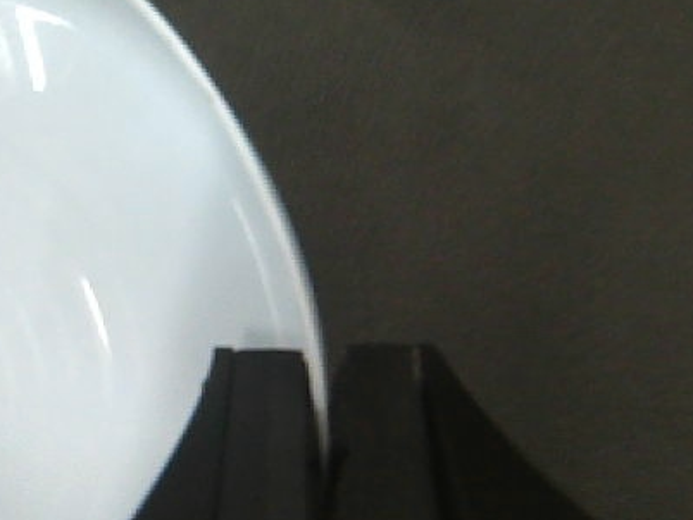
distance camera point (437, 429)
1: 4.9 centimetres
2: 3.5 centimetres
3: 9.7 centimetres
4: 6.9 centimetres
=> 3
How far does point (433, 57) lie from the point of view of this shot?
1: 61.2 centimetres
2: 37.4 centimetres
3: 22.9 centimetres
=> 2
i need the depth for point (206, 348)
1: 14.5 centimetres
2: 31.2 centimetres
=> 1
How far does the camera sit from point (686, 50)?
1: 76.2 centimetres
2: 154.0 centimetres
3: 37.7 centimetres
4: 18.6 centimetres
=> 3
Determine the distance from point (409, 26) to point (543, 68).
1: 6.2 centimetres
2: 4.0 centimetres
=> 1
How far does point (543, 68) lie from the point of view of this shot?
1: 57.1 centimetres
2: 37.3 centimetres
3: 87.5 centimetres
=> 2
